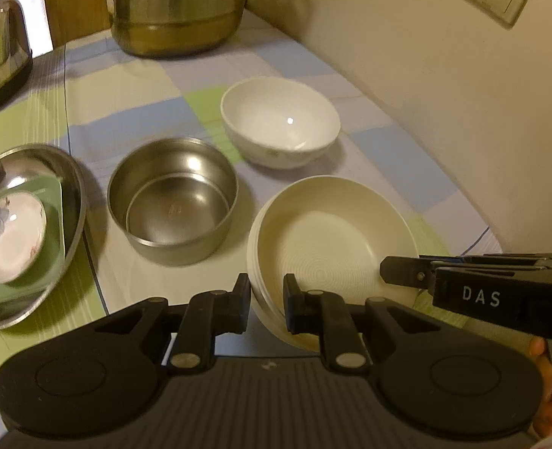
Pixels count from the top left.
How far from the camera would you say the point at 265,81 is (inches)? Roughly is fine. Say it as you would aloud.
eleven inches
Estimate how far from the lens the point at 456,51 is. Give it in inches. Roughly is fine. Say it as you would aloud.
eleven inches
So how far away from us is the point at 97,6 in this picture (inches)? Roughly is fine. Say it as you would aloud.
fifteen inches
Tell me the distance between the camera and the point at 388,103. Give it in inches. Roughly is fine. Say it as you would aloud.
sixteen inches
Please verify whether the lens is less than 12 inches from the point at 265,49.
no
